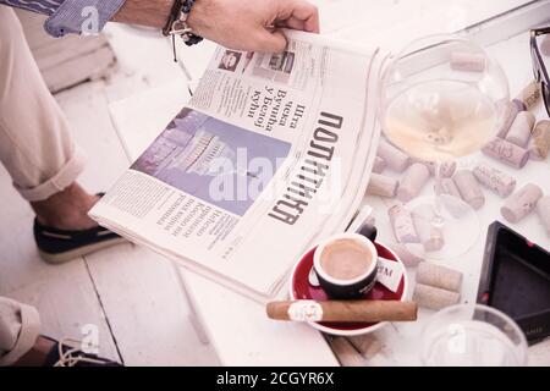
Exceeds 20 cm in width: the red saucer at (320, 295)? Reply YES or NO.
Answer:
NO
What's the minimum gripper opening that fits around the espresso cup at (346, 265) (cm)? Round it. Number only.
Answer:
6
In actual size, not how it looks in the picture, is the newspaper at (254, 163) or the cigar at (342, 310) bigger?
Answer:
newspaper
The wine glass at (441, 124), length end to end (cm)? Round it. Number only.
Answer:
22
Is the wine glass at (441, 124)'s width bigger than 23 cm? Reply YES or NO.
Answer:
NO
